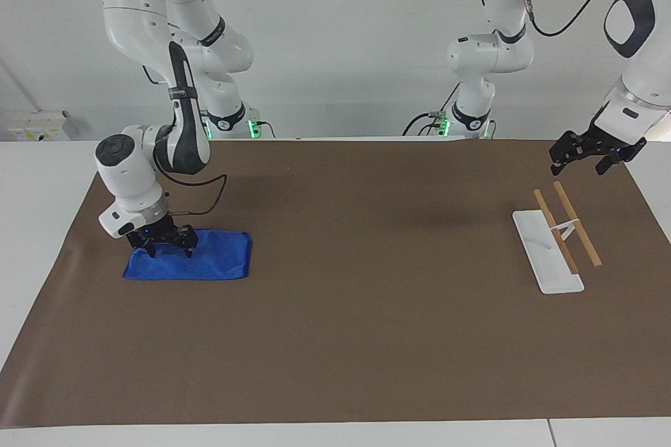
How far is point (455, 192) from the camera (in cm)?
113.4
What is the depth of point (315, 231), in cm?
104.4
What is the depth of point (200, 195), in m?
1.105
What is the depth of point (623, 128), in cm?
57.0
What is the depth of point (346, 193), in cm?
112.1
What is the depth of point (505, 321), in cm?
90.6
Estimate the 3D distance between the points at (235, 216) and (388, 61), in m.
1.062
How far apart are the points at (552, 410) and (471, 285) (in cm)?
30.1
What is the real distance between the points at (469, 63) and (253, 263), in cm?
81.7
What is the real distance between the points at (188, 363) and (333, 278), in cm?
36.6
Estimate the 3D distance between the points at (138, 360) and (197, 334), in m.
0.127
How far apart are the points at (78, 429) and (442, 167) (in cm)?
107.0
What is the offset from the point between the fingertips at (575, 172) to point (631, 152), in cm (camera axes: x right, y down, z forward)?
6.3, -2.7, -6.4
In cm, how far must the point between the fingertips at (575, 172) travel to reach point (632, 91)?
22.3
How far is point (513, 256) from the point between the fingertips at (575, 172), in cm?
30.1
